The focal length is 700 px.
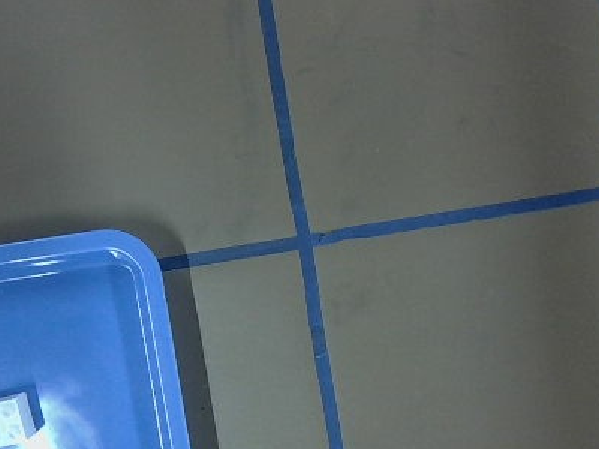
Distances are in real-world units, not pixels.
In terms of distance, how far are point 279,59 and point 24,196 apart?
0.206 meters

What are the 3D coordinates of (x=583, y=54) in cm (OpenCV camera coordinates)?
(20.0, -12.0, 50.2)

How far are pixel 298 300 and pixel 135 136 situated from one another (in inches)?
6.48

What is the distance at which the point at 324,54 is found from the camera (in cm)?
49.7

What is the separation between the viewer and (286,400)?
50.4 centimetres

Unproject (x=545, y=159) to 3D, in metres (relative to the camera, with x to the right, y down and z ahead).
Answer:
(0.176, -0.046, 0.504)

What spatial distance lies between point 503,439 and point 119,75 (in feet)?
1.259

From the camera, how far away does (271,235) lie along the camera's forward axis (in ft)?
1.641

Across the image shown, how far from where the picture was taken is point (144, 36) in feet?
1.616

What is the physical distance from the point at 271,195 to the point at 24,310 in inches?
7.73

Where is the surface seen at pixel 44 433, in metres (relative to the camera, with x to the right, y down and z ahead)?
(-0.187, 0.153, 0.498)

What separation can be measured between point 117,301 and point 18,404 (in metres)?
0.100

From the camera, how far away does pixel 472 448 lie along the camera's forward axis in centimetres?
50.9

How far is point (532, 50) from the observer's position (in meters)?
0.501

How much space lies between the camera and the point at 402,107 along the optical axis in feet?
1.640

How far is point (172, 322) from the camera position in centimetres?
50.0

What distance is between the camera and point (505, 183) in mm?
504

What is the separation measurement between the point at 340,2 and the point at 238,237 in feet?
0.590
